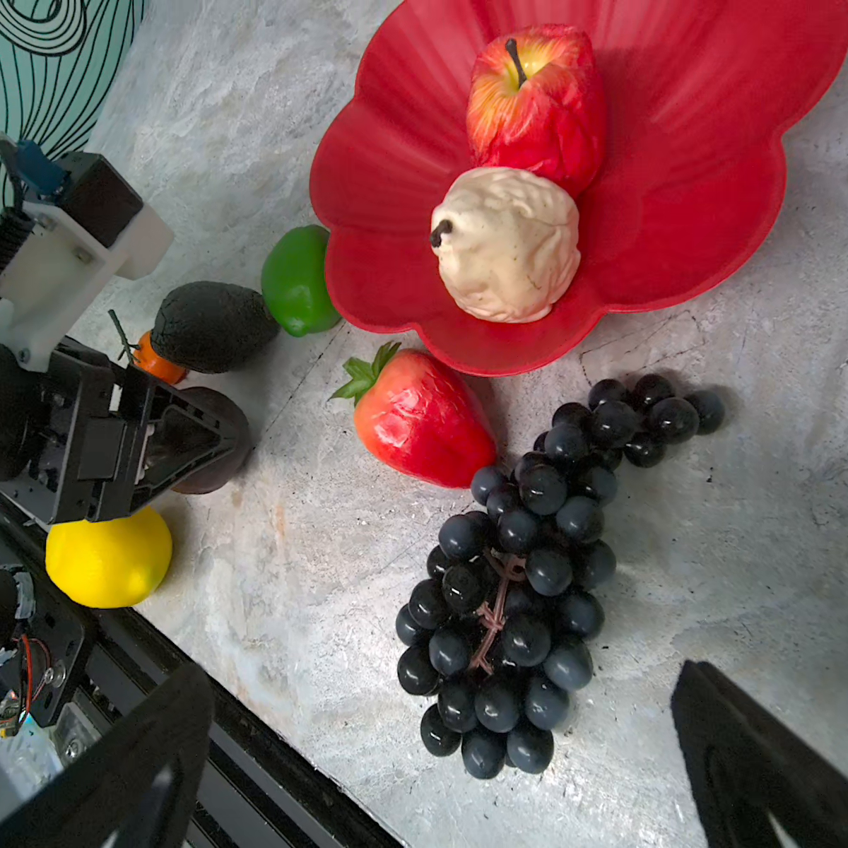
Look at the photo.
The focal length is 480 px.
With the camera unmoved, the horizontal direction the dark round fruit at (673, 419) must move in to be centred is left.
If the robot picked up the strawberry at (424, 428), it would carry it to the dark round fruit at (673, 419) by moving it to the right in the frame.
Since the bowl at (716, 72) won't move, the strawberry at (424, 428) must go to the right in the image to meet it.
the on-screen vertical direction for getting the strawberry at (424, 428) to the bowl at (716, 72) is up
